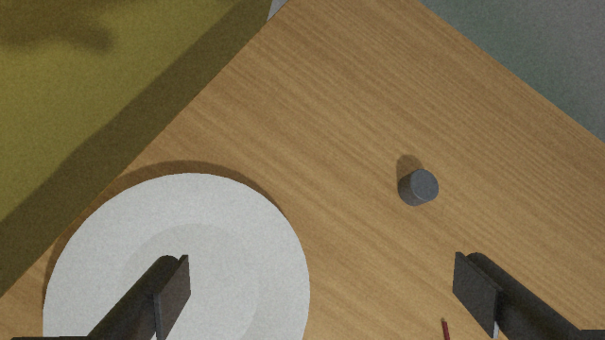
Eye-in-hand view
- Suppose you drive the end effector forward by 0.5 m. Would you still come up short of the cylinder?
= nope
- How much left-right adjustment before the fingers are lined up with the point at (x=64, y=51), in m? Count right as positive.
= -0.226
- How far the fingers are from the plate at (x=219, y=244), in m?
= 0.233
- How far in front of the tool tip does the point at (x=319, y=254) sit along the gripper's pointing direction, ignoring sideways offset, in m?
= 0.229
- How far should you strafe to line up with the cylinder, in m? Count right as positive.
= 0.138
